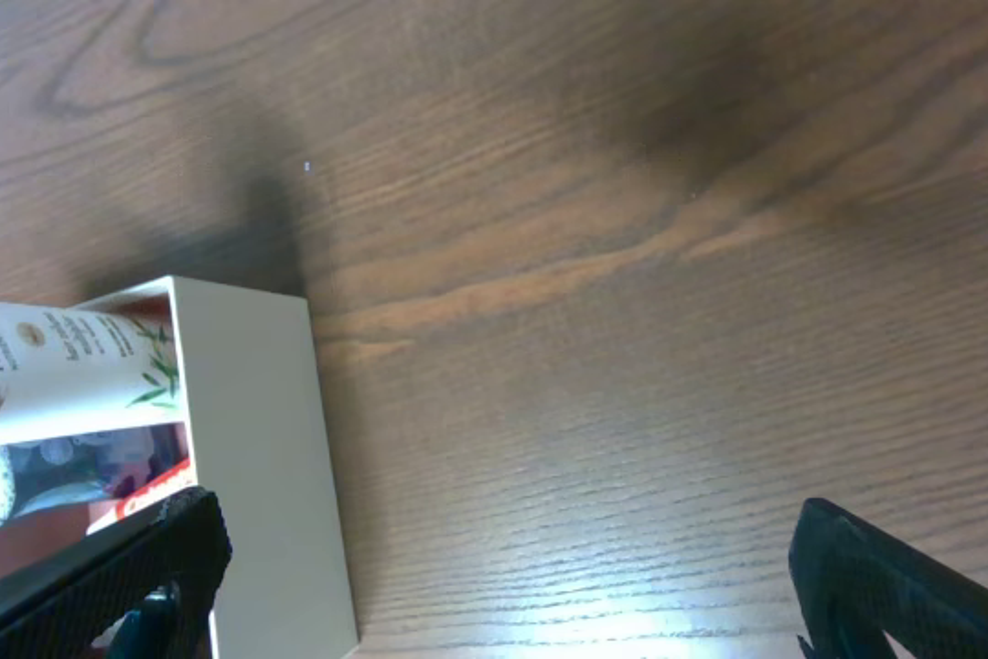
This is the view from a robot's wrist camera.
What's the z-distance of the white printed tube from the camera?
About 0.215 m
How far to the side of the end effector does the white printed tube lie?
0.169 m left
